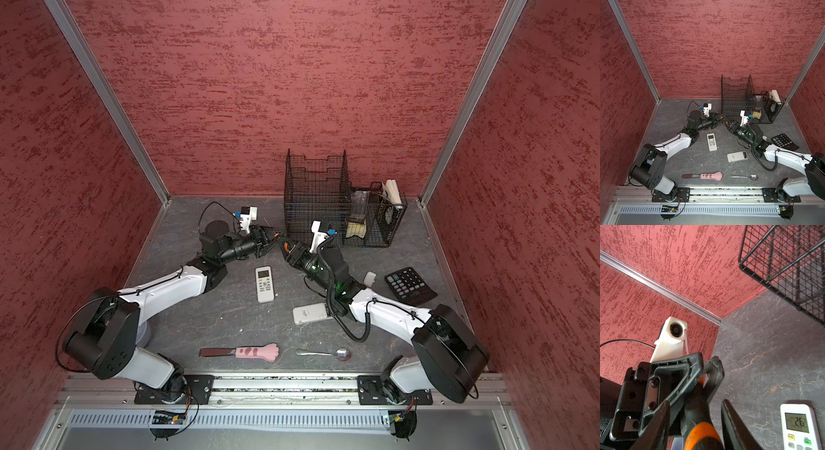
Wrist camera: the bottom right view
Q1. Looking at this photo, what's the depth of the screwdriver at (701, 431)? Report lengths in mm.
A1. 77 mm

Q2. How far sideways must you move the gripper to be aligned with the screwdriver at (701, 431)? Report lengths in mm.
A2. right 5 mm

